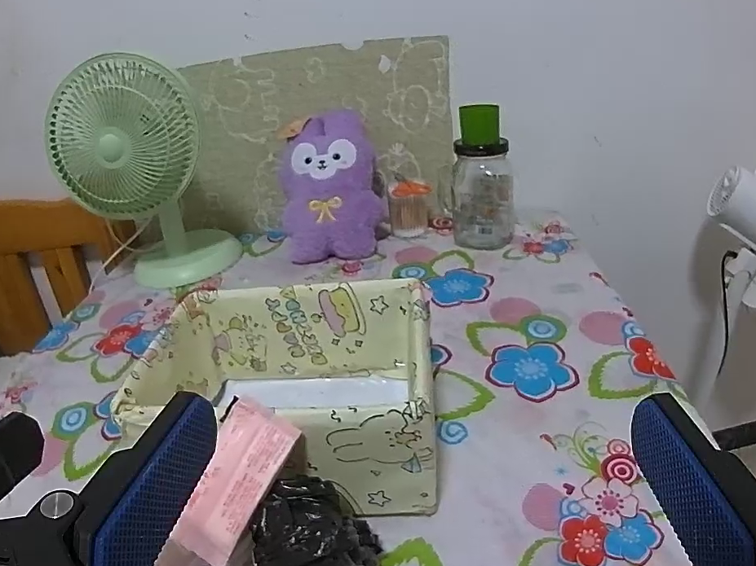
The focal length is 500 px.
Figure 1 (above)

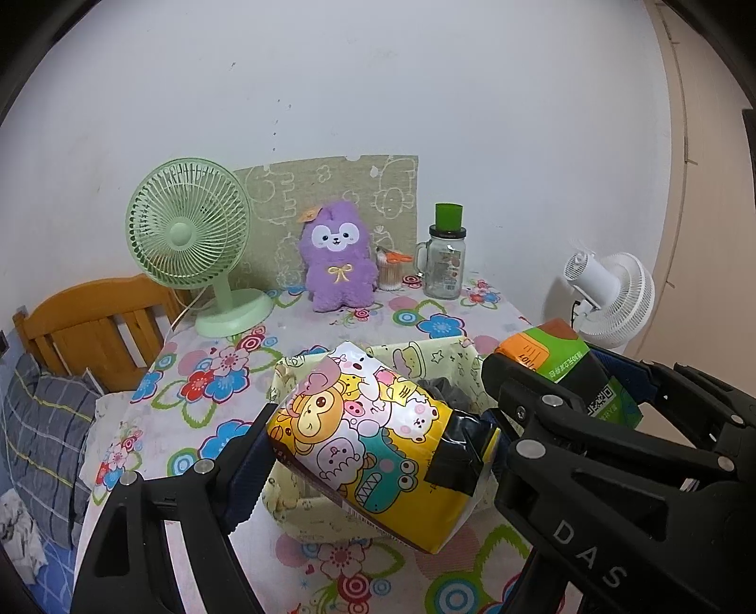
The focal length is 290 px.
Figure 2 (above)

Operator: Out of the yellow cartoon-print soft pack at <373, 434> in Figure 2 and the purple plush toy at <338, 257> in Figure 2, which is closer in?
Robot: yellow cartoon-print soft pack
